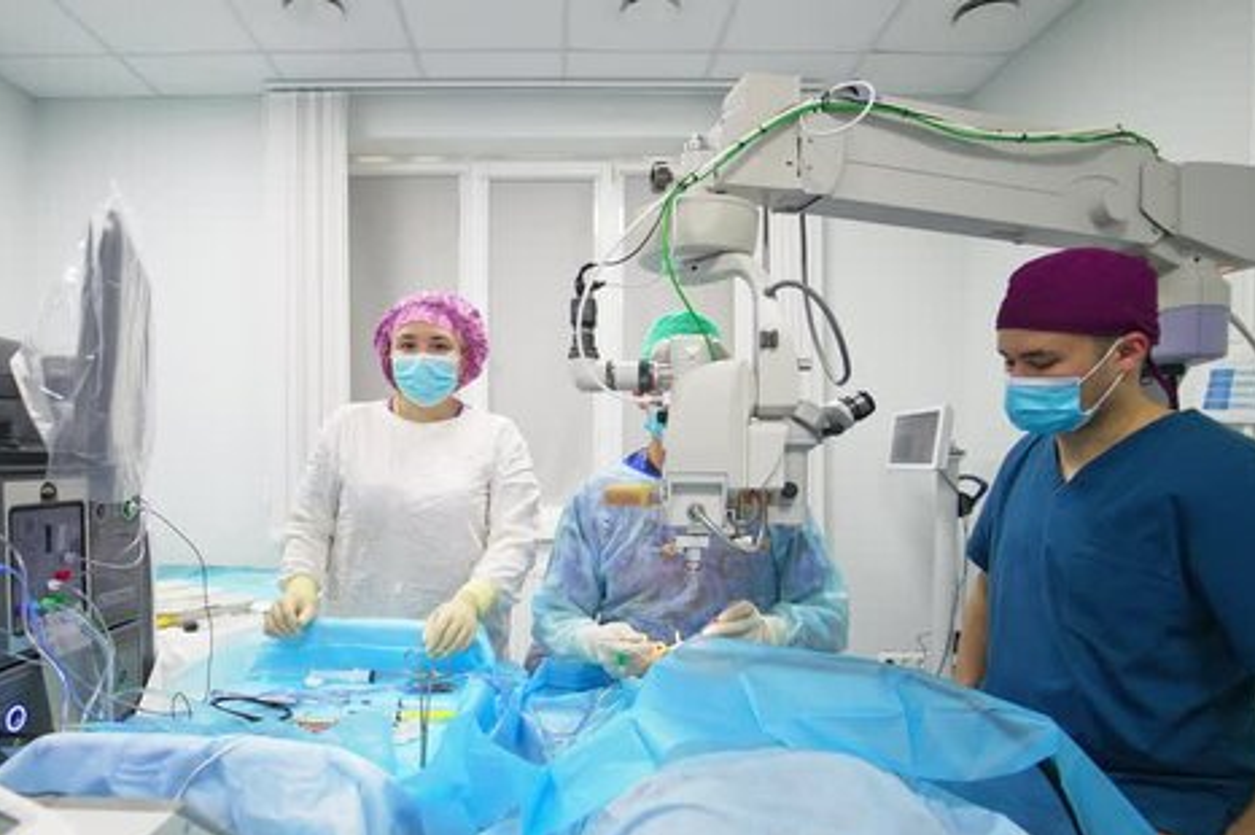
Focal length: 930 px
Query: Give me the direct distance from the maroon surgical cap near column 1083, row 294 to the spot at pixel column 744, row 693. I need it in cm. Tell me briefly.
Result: The distance is about 71.7cm.
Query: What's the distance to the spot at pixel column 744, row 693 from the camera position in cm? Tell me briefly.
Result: About 117.3cm.
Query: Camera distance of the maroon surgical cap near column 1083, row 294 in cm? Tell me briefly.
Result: The maroon surgical cap near column 1083, row 294 sits about 126.5cm away.
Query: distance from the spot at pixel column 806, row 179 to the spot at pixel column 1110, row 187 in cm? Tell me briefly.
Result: I get 45.4cm.
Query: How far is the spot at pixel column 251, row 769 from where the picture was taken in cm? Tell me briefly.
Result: The depth is 95.6cm.
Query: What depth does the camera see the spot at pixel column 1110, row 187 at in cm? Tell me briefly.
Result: Depth: 127.8cm.
